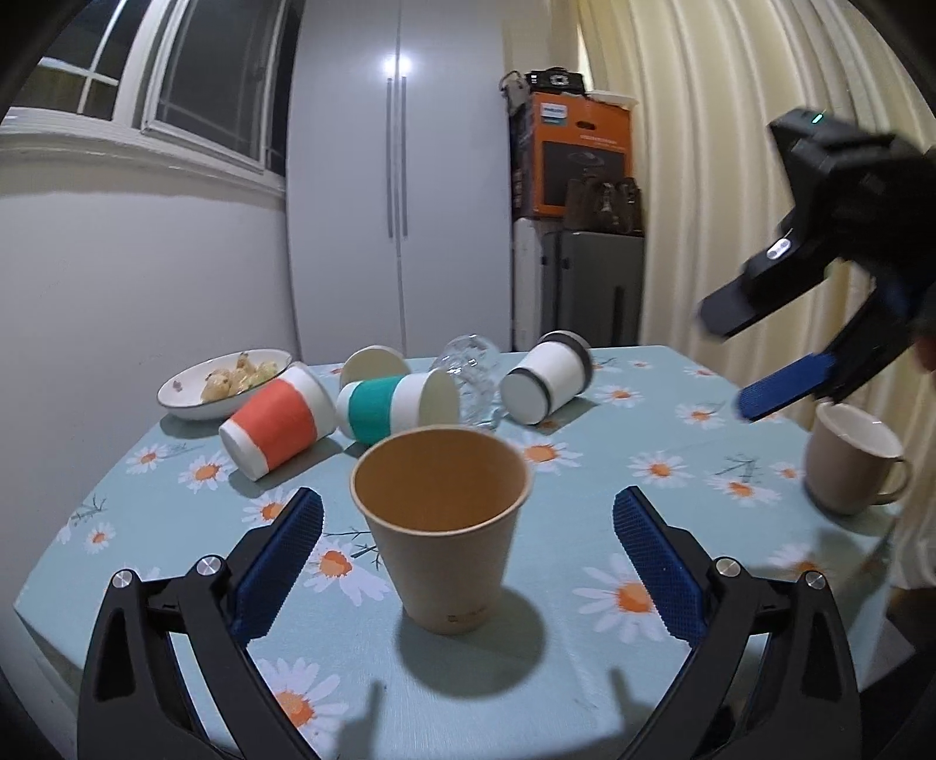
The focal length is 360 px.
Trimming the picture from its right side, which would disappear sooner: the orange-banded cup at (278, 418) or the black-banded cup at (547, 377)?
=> the black-banded cup
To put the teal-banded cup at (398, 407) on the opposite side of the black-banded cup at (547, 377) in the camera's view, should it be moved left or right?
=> right
